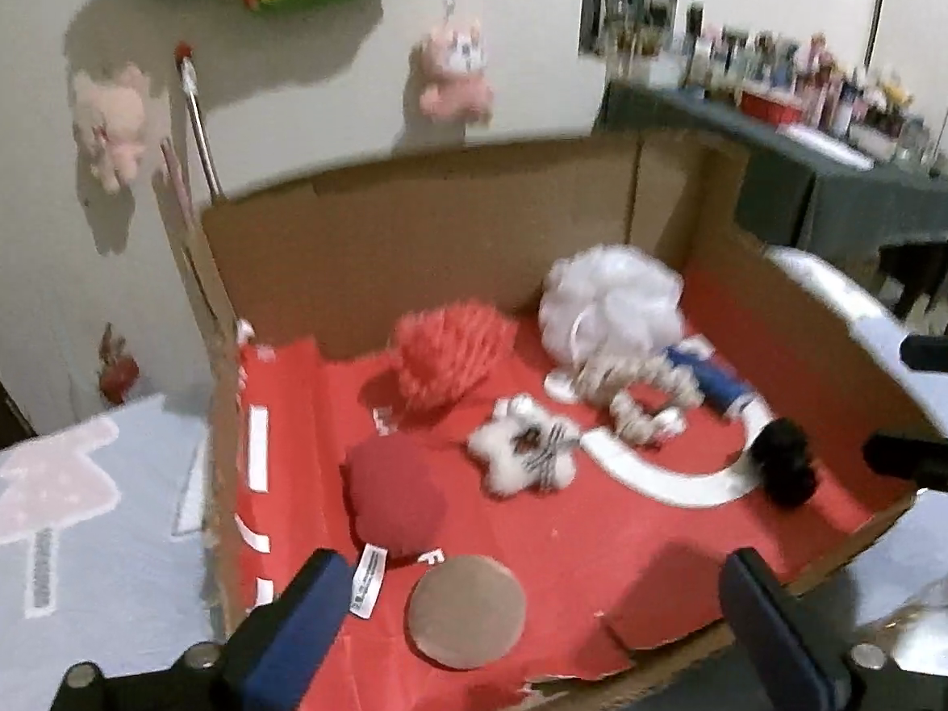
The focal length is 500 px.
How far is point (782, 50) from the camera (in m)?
0.992
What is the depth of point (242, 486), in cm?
20.8
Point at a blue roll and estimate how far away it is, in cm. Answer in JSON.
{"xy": [718, 378], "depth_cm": 30.8}
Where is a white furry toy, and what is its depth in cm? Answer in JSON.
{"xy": [524, 454], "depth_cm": 26.0}
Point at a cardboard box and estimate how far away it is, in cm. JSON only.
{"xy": [412, 236], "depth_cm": 28.4}
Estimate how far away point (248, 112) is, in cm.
77.1
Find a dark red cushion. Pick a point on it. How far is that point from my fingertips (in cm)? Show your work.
Where the fingertips would meet: pixel (532, 546), depth ≈ 13.1 cm
Dark red cushion: pixel (394, 498), depth ≈ 22.4 cm
Ahead = object depth − fingertip depth = 22.4 − 13.1 = 9.3 cm
Right of the fingertips ≈ -6.5 cm
Down from the fingertips ≈ 0.3 cm
Distance = √(ahead² + right² + down²) = √(9.3² + (-6.5)² + 0.3²) = 11.4 cm
